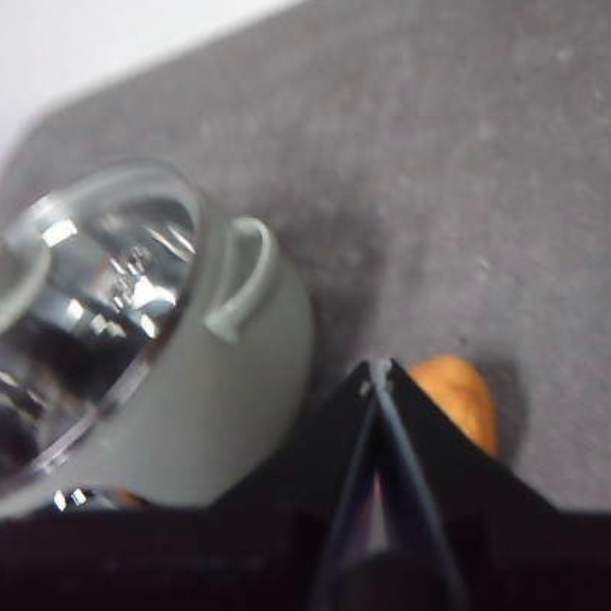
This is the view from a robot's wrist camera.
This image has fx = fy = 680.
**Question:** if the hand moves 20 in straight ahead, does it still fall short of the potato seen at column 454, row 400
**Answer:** no

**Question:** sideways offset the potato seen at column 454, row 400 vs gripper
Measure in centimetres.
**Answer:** 3.9 cm right

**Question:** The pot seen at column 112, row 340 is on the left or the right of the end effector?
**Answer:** left

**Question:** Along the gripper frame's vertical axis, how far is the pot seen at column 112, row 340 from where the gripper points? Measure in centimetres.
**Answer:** 17.1 cm down

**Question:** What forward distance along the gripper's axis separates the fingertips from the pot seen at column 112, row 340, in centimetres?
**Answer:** about 32.4 cm

